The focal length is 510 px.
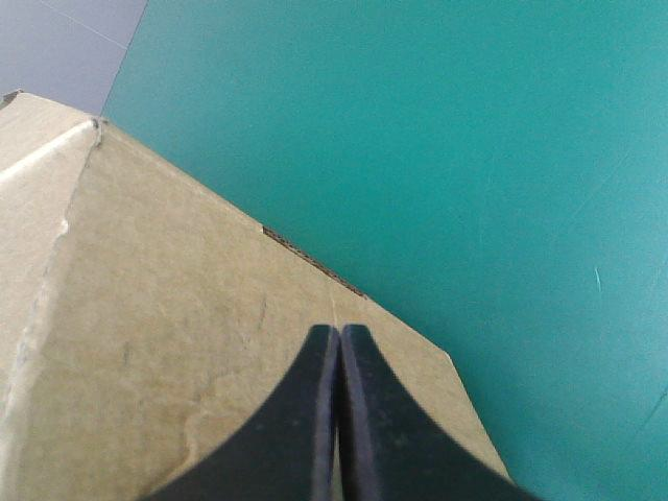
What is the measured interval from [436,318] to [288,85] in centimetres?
27.5

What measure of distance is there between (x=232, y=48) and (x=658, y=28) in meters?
0.429

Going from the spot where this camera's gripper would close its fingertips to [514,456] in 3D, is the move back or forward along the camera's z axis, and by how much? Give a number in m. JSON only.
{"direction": "forward", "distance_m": 0.118}

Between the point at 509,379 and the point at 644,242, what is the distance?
8.8 cm

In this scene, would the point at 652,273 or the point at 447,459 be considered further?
the point at 652,273

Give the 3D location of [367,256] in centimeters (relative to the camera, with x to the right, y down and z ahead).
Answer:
(2.3, 2.0, 34.1)

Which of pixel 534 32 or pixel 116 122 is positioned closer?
pixel 534 32

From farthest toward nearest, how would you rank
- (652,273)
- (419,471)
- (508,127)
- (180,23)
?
(180,23) > (508,127) > (652,273) > (419,471)

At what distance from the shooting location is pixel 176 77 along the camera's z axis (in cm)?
65.9

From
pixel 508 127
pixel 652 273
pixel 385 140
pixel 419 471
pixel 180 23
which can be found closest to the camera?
pixel 419 471

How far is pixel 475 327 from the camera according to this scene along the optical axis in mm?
273

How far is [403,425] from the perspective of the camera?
78 mm

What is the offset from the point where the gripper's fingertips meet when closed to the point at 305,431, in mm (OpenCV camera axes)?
(-5, -2, -47)

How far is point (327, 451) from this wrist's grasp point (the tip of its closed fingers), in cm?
5.0

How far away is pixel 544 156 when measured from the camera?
275 millimetres

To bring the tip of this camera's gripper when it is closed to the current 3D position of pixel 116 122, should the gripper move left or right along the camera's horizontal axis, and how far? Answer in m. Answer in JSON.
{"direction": "left", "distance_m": 0.323}

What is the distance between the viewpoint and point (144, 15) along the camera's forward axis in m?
0.825

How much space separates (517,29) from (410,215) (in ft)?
0.420

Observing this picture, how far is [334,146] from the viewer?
400 mm

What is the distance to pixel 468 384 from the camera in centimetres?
26.7

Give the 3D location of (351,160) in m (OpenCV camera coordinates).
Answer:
(0.014, -0.049, 0.381)

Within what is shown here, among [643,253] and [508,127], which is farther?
[508,127]

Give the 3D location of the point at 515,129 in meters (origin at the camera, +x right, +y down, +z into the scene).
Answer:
(0.103, -0.054, 0.292)

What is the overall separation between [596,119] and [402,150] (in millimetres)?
122

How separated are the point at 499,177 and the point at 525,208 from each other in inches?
1.00

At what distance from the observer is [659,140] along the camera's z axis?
23.8cm

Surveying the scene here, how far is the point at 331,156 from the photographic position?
399mm
